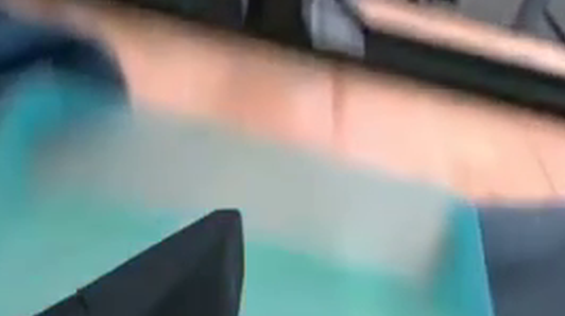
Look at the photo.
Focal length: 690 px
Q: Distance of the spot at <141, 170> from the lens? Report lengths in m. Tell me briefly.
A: Estimated at 0.412 meters.
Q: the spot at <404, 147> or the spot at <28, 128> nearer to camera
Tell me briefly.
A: The spot at <28, 128>, I think.
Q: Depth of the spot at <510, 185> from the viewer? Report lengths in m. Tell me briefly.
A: Looks like 0.528 meters.
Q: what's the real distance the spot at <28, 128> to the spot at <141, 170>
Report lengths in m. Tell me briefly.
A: Looks like 0.067 meters.
